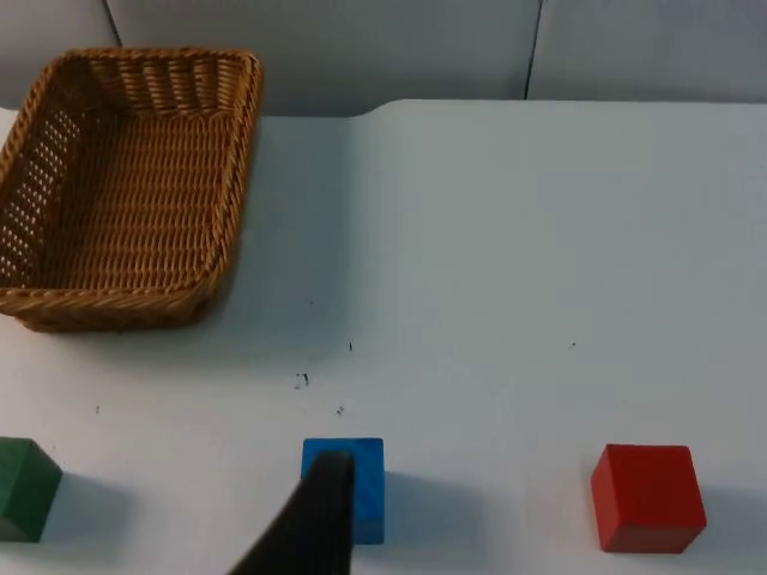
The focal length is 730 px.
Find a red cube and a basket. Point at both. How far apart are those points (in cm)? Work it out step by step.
Red cube: pixel (648, 497), depth ~ 41.6 cm
Basket: pixel (113, 301), depth ~ 49.1 cm
Gap across the image ~ 34.9 cm
Depth gap = 49.1 - 41.6 = 7.5 cm
Distance = sqrt(gap across the image**2 + depth gap**2) = sqrt(34.9**2 + 7.5**2) = 35.7 cm
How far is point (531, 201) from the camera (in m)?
0.634
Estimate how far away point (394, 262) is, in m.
0.595
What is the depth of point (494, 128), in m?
0.695
